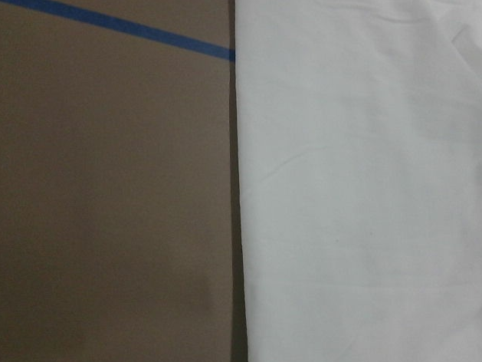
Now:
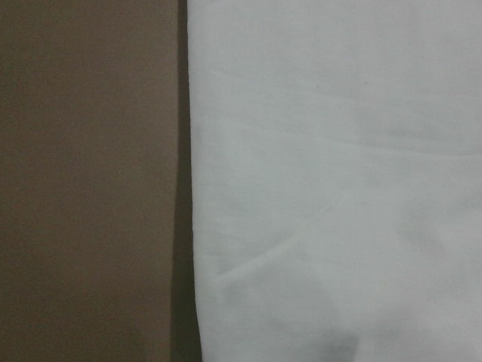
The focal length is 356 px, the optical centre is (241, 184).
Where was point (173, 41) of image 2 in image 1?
[229, 217]
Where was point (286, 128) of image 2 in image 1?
[314, 283]
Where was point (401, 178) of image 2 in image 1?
[396, 316]
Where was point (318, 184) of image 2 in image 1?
[338, 329]
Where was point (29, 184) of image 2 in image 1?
[124, 352]
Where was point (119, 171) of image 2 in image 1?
[192, 333]
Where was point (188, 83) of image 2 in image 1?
[240, 251]
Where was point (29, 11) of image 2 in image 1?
[122, 201]
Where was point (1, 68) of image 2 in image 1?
[102, 253]
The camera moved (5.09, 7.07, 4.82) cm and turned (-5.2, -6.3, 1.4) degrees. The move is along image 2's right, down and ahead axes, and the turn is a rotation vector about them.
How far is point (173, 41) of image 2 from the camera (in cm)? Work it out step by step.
In image 1: (229, 217)
Lens distortion: small
Without the rotation = (229, 217) rotated by (5.2, 6.3, -1.4) degrees = (269, 184)
Parallax in y = 184 - 41 = 143 px
Pixels from centre = 184 - 184 = 0 px
Depth = (focal length * move down - pixels from centre * move ahead) / parallax = (356 * 7.07 - 0 * 4.82) / 143 = (2516.92 - 0) / 143 = 2516.92 / 143 = 17.6 cm
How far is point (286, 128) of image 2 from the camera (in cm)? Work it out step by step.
In image 1: (314, 283)
Lens distortion: small
Without the rotation = (314, 283) rotated by (5.2, 6.3, -1.4) degrees = (356, 249)
Parallax in y = 249 - 128 = 121 px
Pixels from centre = 249 - 184 = 65 px
Depth = (focal length * move down - pixels from centre * move ahead) / parallax = (356 * 7.07 - 65 * 4.82) / 121 = (2516.92 - 313.3) / 121 = 2203.62 / 121 = 18.2 cm
